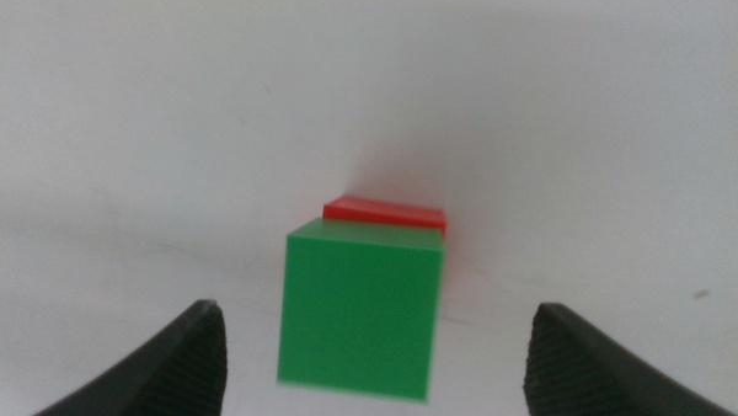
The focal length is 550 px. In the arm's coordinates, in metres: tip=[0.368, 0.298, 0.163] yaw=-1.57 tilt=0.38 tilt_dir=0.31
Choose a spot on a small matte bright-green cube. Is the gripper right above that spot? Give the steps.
Small matte bright-green cube: at (362, 266)
Going straight down, the gripper lands at: (382, 308)
Error right in the image ≈ -0.006 m
Error up in the image ≈ 0.013 m
Image right, in the arm's axes = (cos(yaw), sin(yaw)) = (cos(-1.57), sin(-1.57)) = (0.001, -1.000)
Image up, in the arm's axes = (-sin(yaw), cos(yaw)) = (1.000, 0.001)
Move = error right · image right + error up · image up = -0.006 · (0.001, -1.000) + 0.013 · (1.000, 0.001) = (0.013, 0.006) m
Target = tip + move = (0.368, 0.298) + (0.013, 0.006) = (0.381, 0.304) m
Distance to move = √(0.013² + 0.006²) = 0.014 m
Lined up (within 0.02 m)? 0.014 < 0.02, so yes
